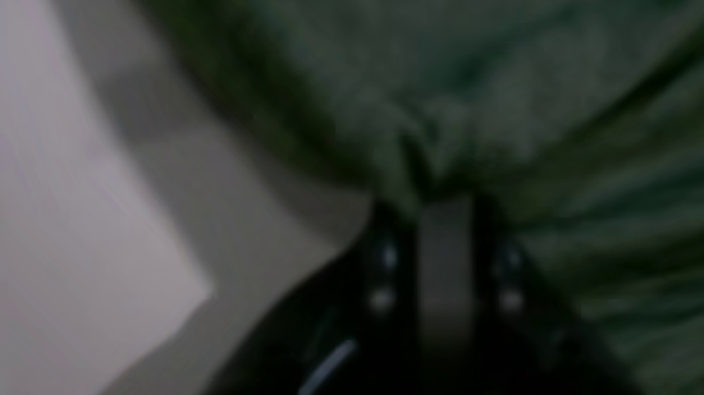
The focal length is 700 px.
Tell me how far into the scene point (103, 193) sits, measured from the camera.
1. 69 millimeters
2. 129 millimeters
2.

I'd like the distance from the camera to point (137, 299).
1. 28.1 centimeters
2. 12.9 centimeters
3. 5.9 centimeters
2.

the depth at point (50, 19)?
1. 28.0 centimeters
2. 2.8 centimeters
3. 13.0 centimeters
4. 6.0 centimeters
3.

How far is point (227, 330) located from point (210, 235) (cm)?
1.8 centimeters

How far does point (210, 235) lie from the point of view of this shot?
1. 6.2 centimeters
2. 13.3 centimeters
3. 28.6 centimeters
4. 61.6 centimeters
2.

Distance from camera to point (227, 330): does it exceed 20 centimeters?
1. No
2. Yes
1.

